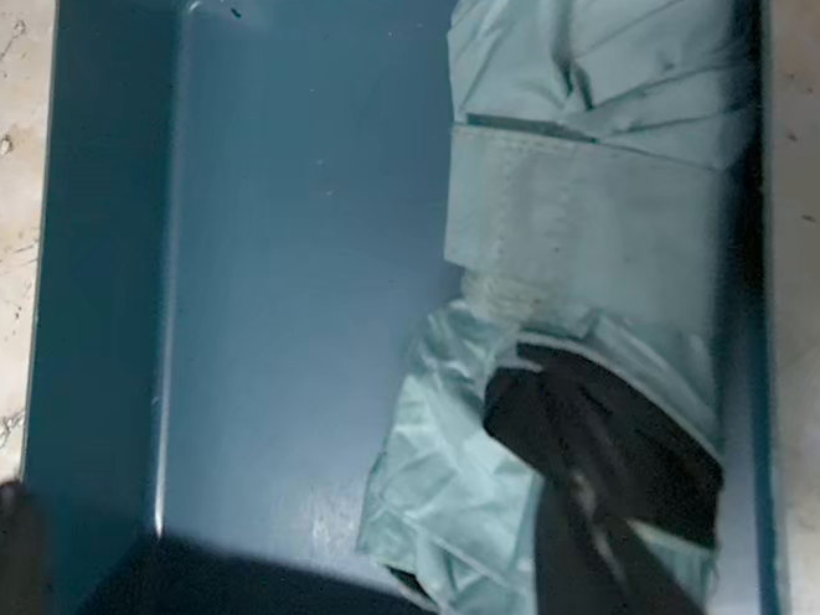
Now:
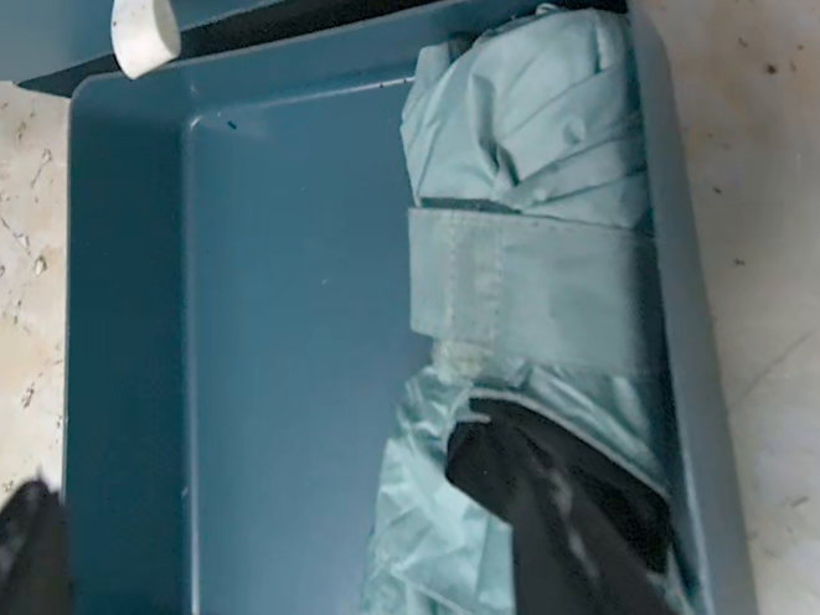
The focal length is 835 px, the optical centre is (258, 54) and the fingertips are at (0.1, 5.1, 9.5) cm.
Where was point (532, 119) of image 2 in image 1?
[618, 36]
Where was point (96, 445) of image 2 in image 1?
[63, 347]
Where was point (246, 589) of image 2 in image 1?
[216, 506]
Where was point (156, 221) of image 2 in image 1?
[146, 111]
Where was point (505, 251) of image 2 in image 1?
[574, 182]
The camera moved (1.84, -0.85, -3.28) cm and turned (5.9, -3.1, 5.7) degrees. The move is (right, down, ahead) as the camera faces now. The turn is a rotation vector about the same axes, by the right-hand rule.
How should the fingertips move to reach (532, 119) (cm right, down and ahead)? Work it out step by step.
Same point in image 1: (618, 36)
Lens distortion: small
Without the rotation = (618, 36) rotated by (-5.9, 3.1, -5.7) degrees = (674, 84)
Shift in x = 674 - 532 = 142 px
Pixels from centre = 674 - 258 = 416 px
Depth = (focal length · move right - pixels from centre · move ahead) / shift = (835 · 1.84 - 416 · (-3.28)) / 142 = (1536.4 - (-1364.48)) / 142 = 2900.88 / 142 = 20.4 cm
Right of the camera = (x - centre x) · depth / focal length = (532 - 258) · 20.4 / 835 = 6.7 cm
Down from the camera = (y - centre y) · depth / focal length = (119 - 54) · 20.4 / 835 = 1.6 cm
Offset = (right, down, depth) - fingertips = (6.7, 1.6, 20.4) - (0.1, 5.1, 9.5) = (6.6, -3.5, 10.9) cm
Would closing now pinch that exact spot? no
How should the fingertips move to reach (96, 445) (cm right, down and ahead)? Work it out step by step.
Same point in image 1: (63, 347)
Lens distortion: small
Without the rotation = (63, 347) rotated by (-5.9, 3.1, -5.7) degrees = (138, 460)
Shift in x = 138 - 96 = 42 px
Pixels from centre = 138 - 258 = -120 px
Depth = (focal length · move right - pixels from centre · move ahead) / shift = (835 · 1.84 - (-120) · (-3.28)) / 42 = (1536.4 - 393.6) / 42 = 1142.8 / 42 = 27.2 cm
Right of the camera ≈ -5.4 cm
Down from the camera ≈ 11.9 cm
Offset = (right, down, depth) - fingertips = (-5.4, 11.9, 27.2) - (0.1, 5.1, 9.5) = (-5.5, 6.8, 17.7) cm
Would closing now pinch that exact spot? no
